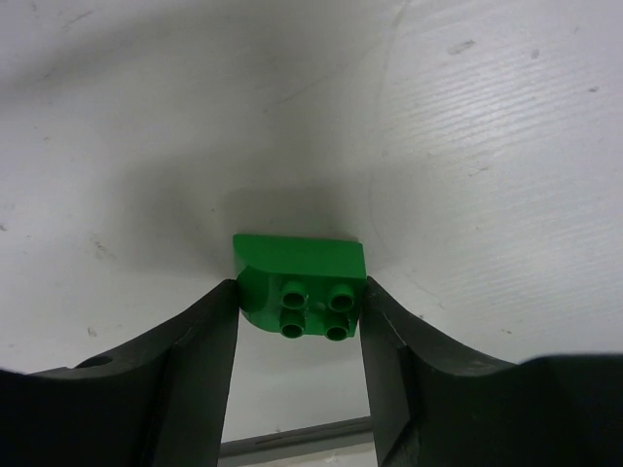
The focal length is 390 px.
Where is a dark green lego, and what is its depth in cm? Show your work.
Position in the image: (302, 286)
Opposite edges: (239, 284), (362, 291)
Span in the image = √((362 − 239)² + (291 − 284)²) = 123 px
Actual span ≈ 4.3 cm
Distance from the camera = focal length × actual span / span in the image = 390 × 4.3 / 123 = 13.6 cm
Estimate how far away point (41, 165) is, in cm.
12.4
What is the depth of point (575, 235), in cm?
14.4
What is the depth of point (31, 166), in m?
0.124
